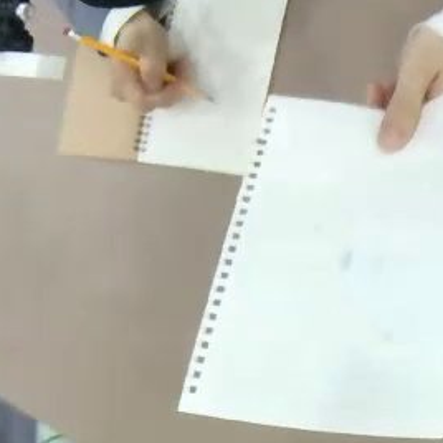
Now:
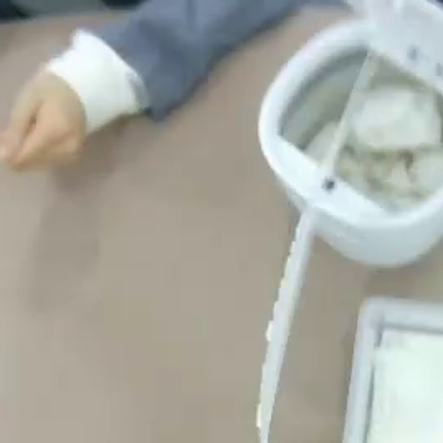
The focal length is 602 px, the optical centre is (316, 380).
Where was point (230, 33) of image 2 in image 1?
out of view
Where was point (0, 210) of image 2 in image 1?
hidden
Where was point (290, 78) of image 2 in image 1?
out of view
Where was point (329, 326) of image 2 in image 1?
out of view
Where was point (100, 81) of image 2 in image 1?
out of view
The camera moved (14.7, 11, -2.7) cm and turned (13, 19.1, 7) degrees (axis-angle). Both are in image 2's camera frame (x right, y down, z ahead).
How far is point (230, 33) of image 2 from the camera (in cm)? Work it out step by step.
Match in image 1: out of view, so can't triangulate
Depth by eye: about 46.2 cm
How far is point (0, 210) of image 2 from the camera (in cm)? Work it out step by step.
Match in image 1: hidden, so can't triangulate
Depth by eye: about 51.3 cm
